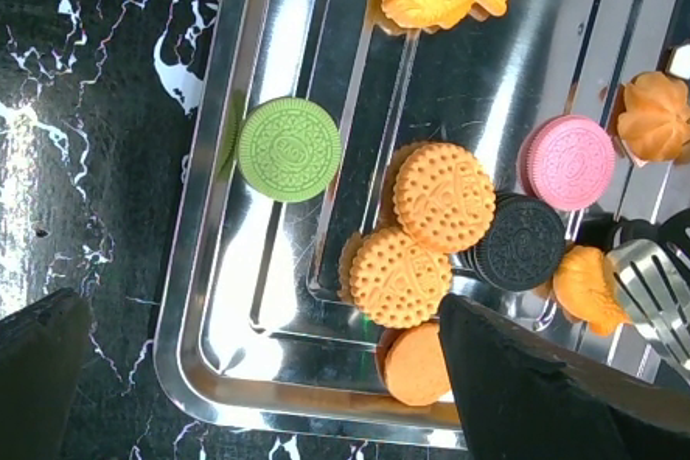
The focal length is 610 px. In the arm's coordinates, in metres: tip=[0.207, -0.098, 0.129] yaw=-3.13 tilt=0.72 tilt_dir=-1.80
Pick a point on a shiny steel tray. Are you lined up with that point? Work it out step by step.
Shiny steel tray: at (260, 345)
Where the gripper would land if lowered vertically: (215, 225)
Gap right in the picture ~ 0.020 m
Gap up in the picture ~ -0.057 m
Picture right, in the arm's axes = (cos(yaw), sin(yaw)) = (cos(-3.13), sin(-3.13)) = (-1.000, -0.012)
Picture up, in the arm's axes = (-sin(yaw), cos(yaw)) = (0.012, -1.000)
Move = gap right * picture right + gap up * picture up = 0.020 * (-1.000, -0.012) + (-0.057) * (0.012, -1.000) = (-0.021, 0.057) m
Target = tip + move = (0.207, -0.098) + (-0.021, 0.057) = (0.186, -0.041) m
Length of the move = sqrt((-0.021)**2 + 0.057**2) = 0.061 m
Lined up (within 0.02 m)? 0.061 >= 0.02, so no
